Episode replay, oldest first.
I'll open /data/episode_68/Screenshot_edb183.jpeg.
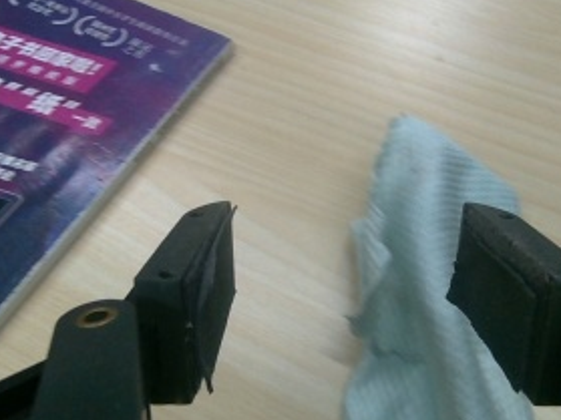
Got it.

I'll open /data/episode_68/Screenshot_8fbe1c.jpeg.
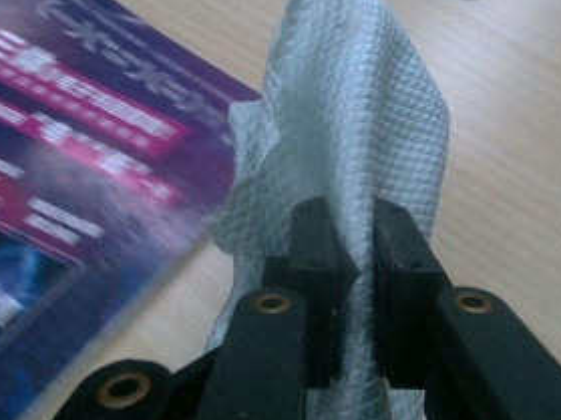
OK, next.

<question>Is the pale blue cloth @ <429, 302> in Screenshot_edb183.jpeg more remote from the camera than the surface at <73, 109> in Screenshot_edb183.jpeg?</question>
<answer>Nope</answer>
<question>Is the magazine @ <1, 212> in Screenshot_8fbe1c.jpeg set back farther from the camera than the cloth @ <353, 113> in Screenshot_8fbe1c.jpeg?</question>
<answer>Yep</answer>
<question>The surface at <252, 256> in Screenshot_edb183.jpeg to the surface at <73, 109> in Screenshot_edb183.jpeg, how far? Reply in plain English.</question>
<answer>Around 10.7 cm, point to point.</answer>
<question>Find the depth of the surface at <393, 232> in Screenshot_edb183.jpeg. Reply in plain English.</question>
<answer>That's 16.8 cm.</answer>
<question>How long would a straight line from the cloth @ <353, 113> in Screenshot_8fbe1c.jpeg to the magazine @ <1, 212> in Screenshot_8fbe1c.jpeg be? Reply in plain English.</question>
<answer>About 15.8 cm apart.</answer>
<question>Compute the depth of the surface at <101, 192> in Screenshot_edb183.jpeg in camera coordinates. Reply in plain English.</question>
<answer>Roughly 18.4 cm.</answer>
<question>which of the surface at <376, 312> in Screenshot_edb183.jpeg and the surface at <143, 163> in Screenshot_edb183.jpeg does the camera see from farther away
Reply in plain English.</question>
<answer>Farther: the surface at <143, 163> in Screenshot_edb183.jpeg</answer>
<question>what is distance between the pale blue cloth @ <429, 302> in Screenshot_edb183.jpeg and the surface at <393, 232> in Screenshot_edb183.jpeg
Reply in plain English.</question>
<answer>Around 3.0 cm, point to point.</answer>
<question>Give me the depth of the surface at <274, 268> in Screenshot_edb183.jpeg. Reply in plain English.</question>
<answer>It's roughly 17.4 cm from the lens.</answer>
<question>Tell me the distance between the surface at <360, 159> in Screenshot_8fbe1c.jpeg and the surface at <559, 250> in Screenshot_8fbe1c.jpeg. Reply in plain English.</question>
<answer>It's about 17.2 cm.</answer>
